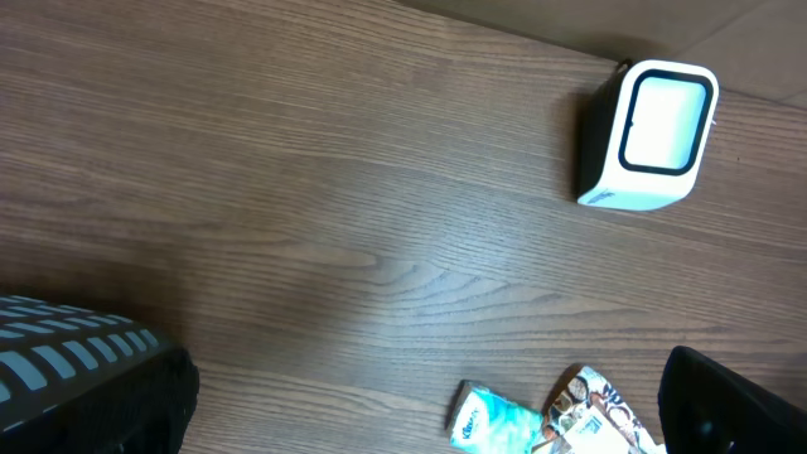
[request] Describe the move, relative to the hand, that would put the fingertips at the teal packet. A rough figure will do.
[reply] 79 mm right, then 245 mm down, then 175 mm forward
